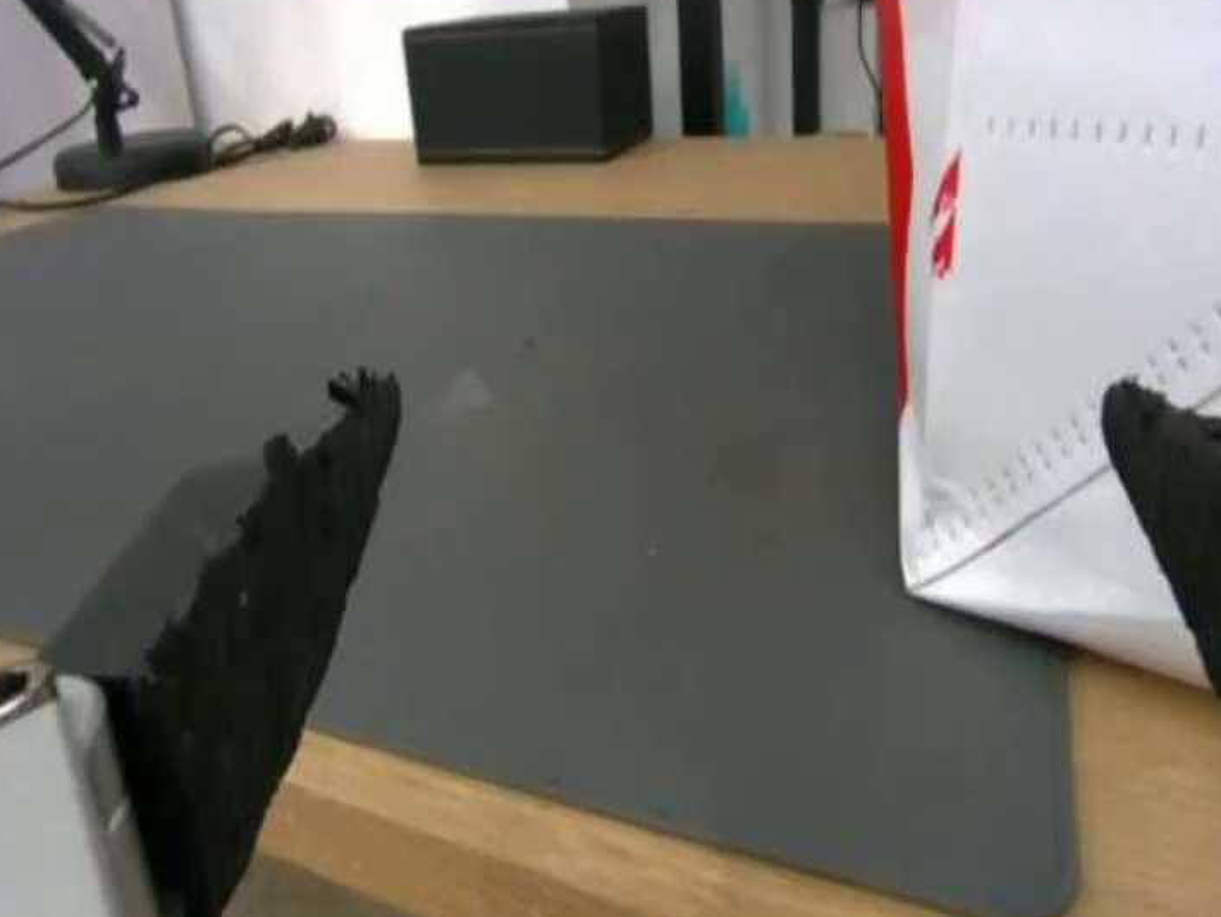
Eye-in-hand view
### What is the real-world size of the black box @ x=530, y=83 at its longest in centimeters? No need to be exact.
Probably 23 cm.

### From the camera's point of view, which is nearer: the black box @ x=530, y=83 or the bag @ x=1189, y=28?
Looks like the bag.

